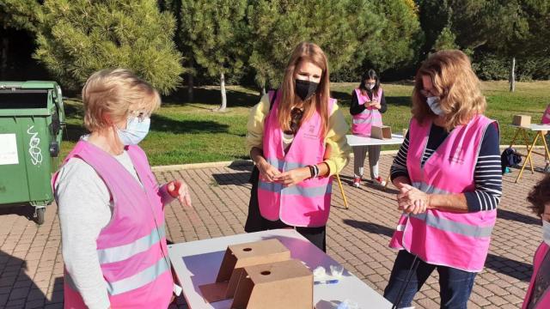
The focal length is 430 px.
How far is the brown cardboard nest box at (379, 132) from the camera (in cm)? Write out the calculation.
Endpoints: (370, 132), (391, 132)
Physical size ≈ 33.2 cm
Apparent size = 391 − 370 = 21 px
Depth = focal length × physical size / apparent size = 430 × 33.2 / 21 = 679.8 cm
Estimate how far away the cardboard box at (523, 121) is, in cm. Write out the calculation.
Endpoints: (512, 120), (531, 121)
Physical size ≈ 34.2 cm
Apparent size = √((531 − 512)² + (121 − 120)²) = 19 px
Depth = focal length × physical size / apparent size = 430 × 34.2 / 19 = 774.0 cm
